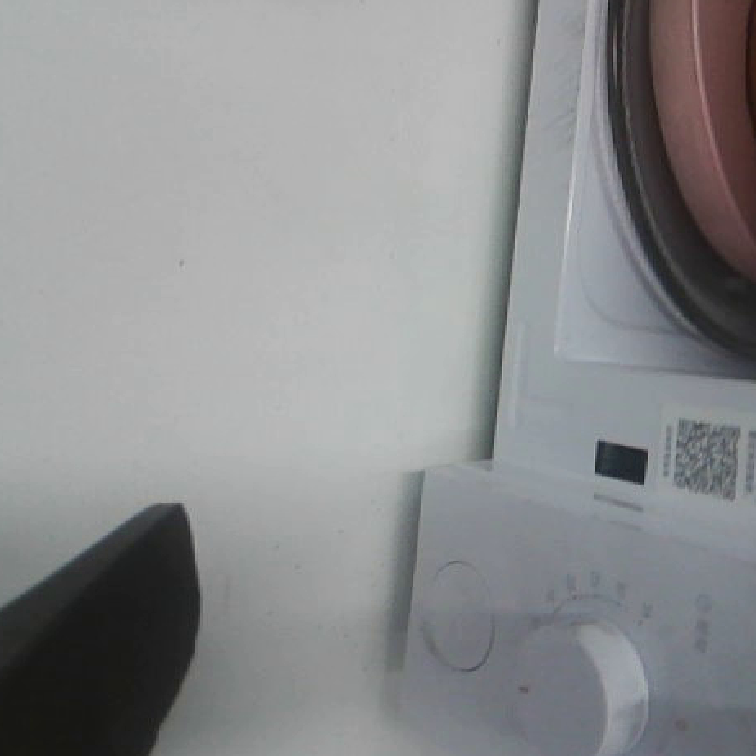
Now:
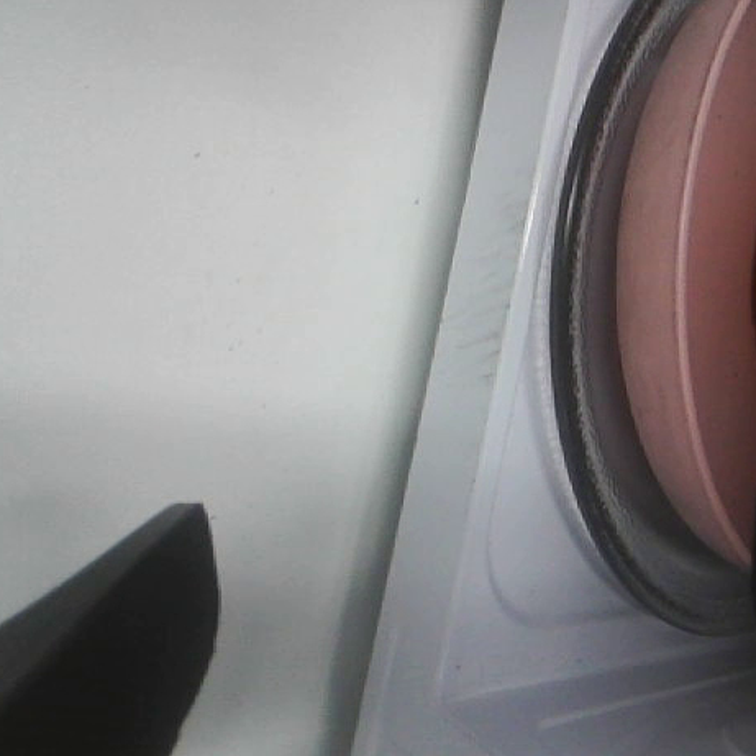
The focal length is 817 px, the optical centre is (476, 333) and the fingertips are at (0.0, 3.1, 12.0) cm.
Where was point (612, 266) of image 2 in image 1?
[648, 51]
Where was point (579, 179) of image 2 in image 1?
out of view
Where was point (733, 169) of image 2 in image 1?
out of view
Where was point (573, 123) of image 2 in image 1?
out of view
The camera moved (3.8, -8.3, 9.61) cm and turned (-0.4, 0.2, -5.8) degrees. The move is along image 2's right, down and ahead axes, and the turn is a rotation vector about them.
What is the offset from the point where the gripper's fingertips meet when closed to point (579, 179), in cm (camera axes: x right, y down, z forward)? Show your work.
In image 1: out of view, so can't triangulate
Depth ≈ 21.4 cm
Right of the camera = (x − centre x) × depth / focal length = (579 − 476) × 21.4 / 817 = 2.7 cm
Down from the camera = (y − centre y) × depth / focal length = (179 − 333) × 21.4 / 817 = -4.0 cm
Offset = (right, down, depth) − fingertips = (2.7, -4.0, 21.4) − (0.0, 3.1, 12.0) = (2.7, -7.1, 9.4) cm
Between the fingers? no
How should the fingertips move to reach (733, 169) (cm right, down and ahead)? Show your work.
In image 1: out of view, so can't triangulate
Depth ≈ 25.4 cm
Right of the camera = (x − centre x) × depth / focal length = (733 − 476) × 25.4 / 817 = 8.0 cm
Down from the camera = (y − centre y) × depth / focal length = (169 − 333) × 25.4 / 817 = -5.1 cm
Offset = (right, down, depth) − fingertips = (8.0, -5.1, 25.4) − (0.0, 3.1, 12.0) = (8.0, -8.2, 13.4) cm
Between the fingers? no
